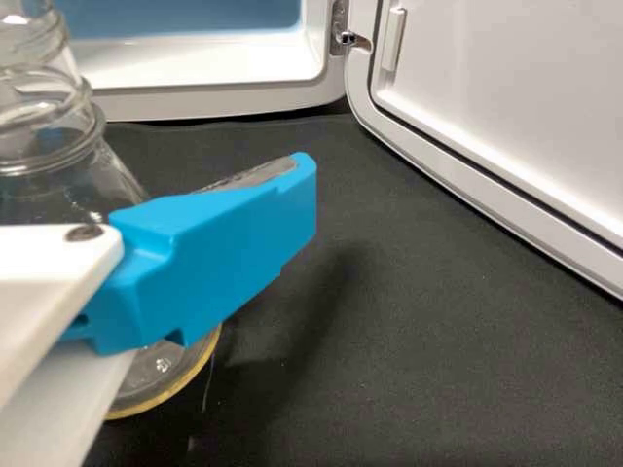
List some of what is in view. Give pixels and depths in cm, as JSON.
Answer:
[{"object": "flask", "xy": [48, 157], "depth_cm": 10.7}]

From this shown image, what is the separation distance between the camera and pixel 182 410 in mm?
168

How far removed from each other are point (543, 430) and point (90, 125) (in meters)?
0.189

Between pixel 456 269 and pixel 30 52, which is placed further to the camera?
pixel 456 269

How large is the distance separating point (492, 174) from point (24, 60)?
0.210m

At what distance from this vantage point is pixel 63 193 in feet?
0.370

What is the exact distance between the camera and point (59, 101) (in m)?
0.106

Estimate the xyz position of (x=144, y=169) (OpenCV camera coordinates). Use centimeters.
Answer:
(-10.5, -4.2, 27.4)

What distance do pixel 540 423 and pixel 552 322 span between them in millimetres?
51

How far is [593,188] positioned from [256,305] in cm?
16.0

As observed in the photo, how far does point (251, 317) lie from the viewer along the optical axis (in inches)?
7.79

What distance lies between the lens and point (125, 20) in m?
0.352

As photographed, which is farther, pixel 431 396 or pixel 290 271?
pixel 290 271

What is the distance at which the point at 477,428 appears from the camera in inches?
6.47

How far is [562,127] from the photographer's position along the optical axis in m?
0.190

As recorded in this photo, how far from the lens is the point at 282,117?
323 mm

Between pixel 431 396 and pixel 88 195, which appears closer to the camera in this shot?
pixel 88 195

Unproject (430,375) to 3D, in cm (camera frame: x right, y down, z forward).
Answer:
(5.2, 5.9, 18.0)
